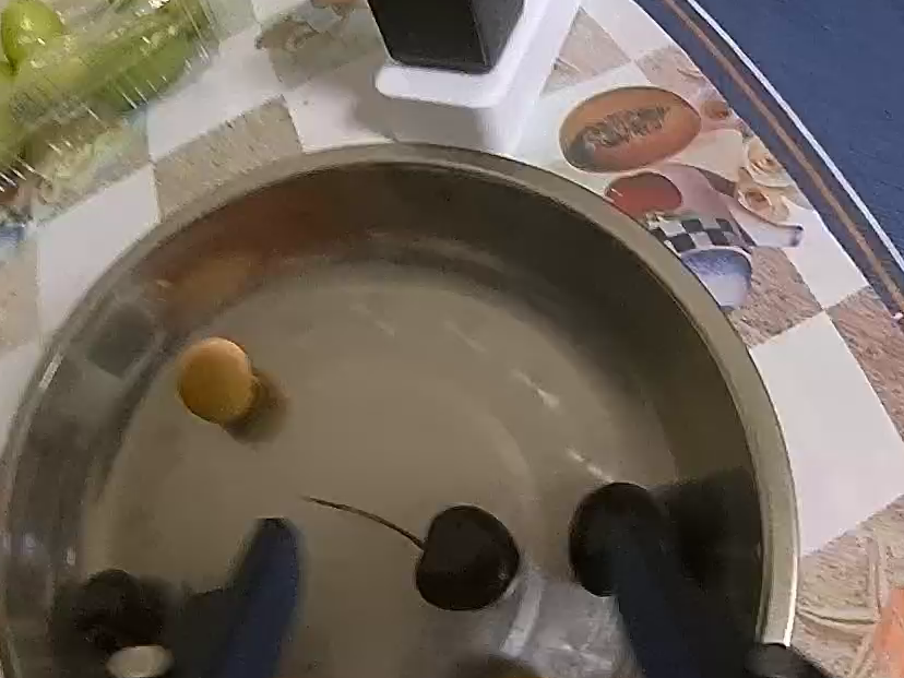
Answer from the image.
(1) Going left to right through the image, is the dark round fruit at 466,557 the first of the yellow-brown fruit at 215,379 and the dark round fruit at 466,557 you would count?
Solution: no
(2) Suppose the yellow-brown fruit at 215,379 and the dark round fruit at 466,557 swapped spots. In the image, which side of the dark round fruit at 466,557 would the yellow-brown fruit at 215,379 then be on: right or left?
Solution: right
